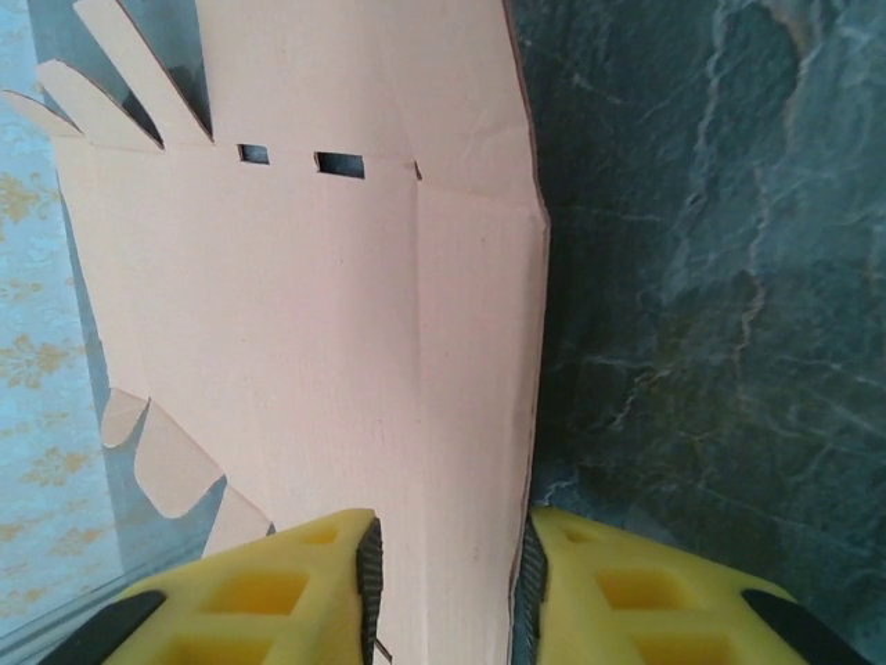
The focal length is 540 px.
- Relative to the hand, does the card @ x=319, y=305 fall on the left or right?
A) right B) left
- B
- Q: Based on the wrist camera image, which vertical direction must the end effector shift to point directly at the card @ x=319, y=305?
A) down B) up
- B
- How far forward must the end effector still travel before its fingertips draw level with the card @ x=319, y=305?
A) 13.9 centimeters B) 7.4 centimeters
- B
